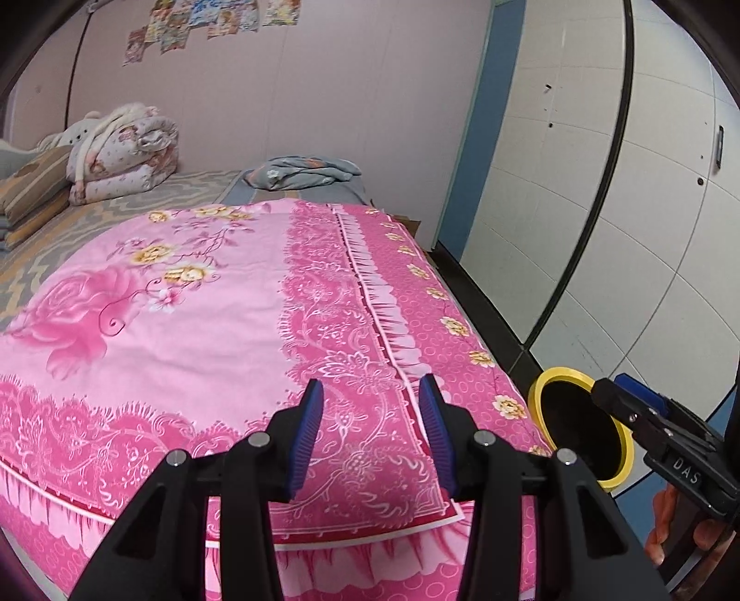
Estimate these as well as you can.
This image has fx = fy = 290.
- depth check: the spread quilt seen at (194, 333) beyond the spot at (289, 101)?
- nope
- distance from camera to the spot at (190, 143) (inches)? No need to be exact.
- approx. 50in
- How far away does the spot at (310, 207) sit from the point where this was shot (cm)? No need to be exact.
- approx. 83cm
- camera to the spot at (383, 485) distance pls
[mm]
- approx. 203mm
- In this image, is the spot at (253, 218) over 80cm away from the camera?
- nope
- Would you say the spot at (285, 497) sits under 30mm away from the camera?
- nope
